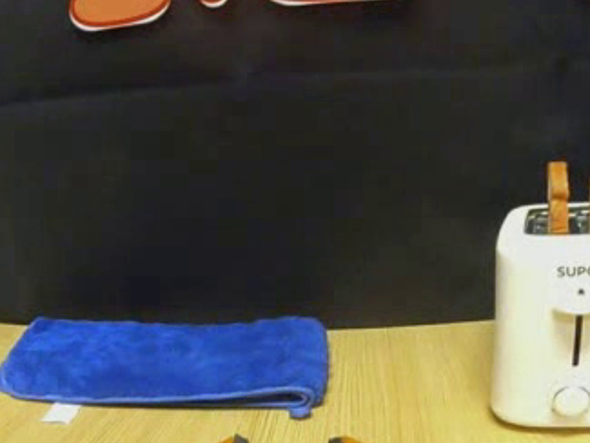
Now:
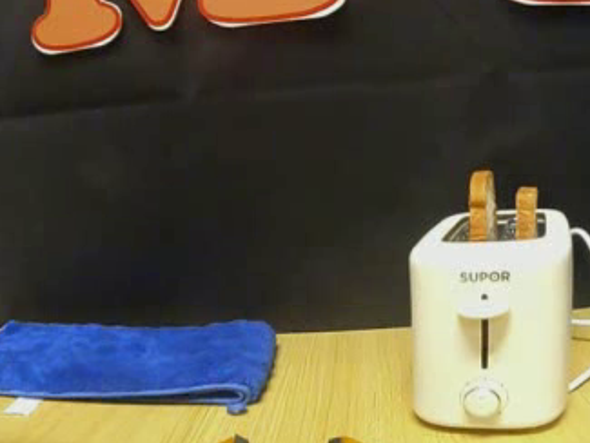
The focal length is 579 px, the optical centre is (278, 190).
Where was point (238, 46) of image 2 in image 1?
[297, 26]
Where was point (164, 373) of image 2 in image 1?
[217, 375]
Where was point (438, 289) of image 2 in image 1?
[527, 284]
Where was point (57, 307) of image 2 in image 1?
[87, 303]
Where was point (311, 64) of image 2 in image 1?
[372, 48]
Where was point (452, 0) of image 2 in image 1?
out of view
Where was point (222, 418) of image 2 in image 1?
[285, 423]
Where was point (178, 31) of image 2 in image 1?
[233, 9]
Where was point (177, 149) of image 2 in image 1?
[227, 134]
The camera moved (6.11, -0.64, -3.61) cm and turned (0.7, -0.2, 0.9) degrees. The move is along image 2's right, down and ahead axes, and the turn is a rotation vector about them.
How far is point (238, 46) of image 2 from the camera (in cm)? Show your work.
In image 1: (297, 26)
Lens distortion: too large to triangulate
Estimated depth ≈ 59.8 cm
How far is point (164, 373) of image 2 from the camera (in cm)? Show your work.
In image 1: (217, 375)
Lens distortion: too large to triangulate
Estimated depth ≈ 56.5 cm
